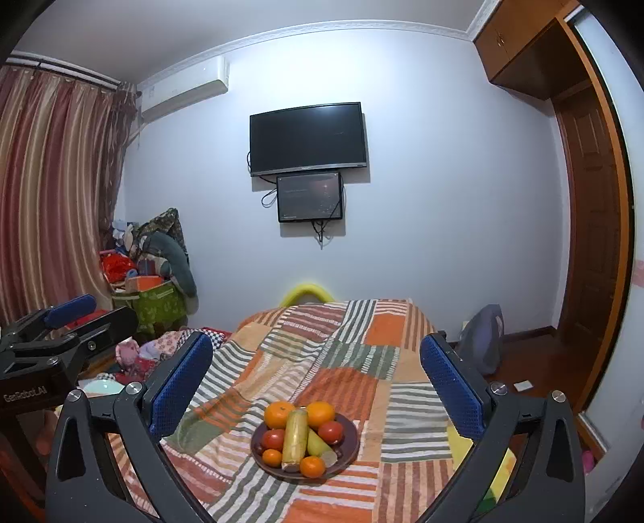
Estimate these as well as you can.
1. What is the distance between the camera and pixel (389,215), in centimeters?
roughly 146.2 centimeters
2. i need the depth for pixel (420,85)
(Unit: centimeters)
roughly 124.4 centimeters
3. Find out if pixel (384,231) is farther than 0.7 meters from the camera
yes
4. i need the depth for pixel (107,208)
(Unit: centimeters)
roughly 149.5 centimeters
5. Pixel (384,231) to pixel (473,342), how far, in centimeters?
roughly 90.9 centimeters
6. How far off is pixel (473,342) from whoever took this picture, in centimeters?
roughly 126.9 centimeters
